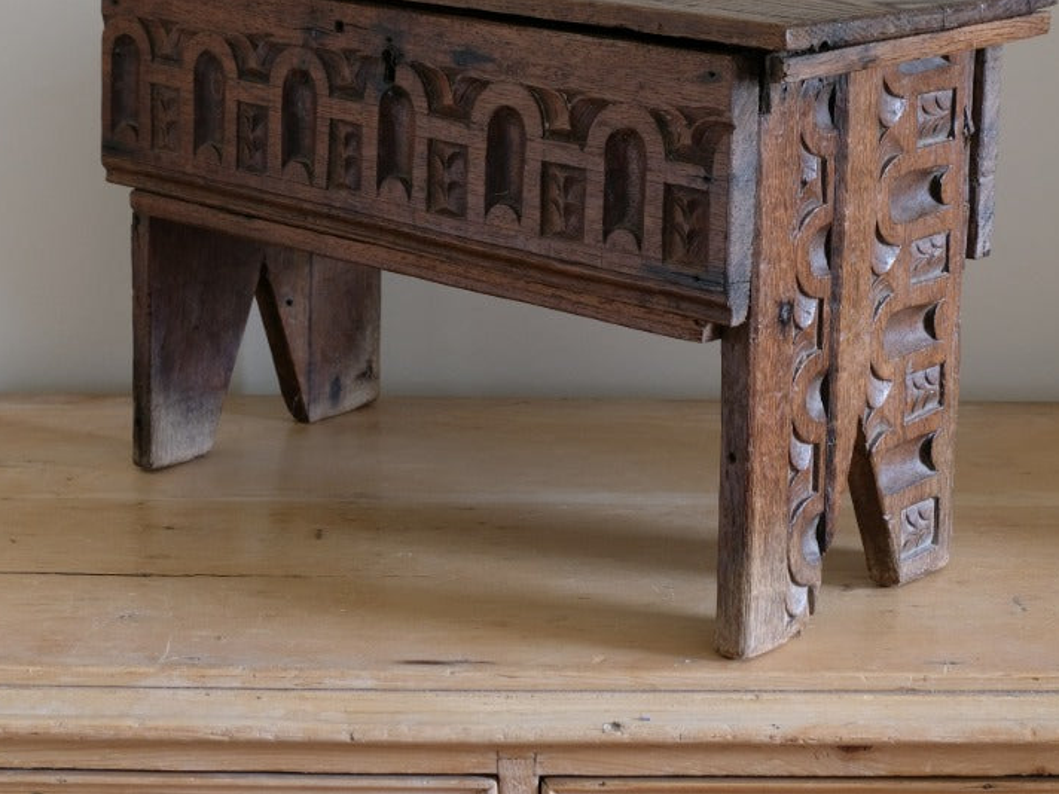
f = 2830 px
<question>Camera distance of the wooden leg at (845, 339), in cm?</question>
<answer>Approximately 128 cm.</answer>
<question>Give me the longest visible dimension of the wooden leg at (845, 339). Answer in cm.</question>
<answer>Roughly 26 cm at its longest.</answer>
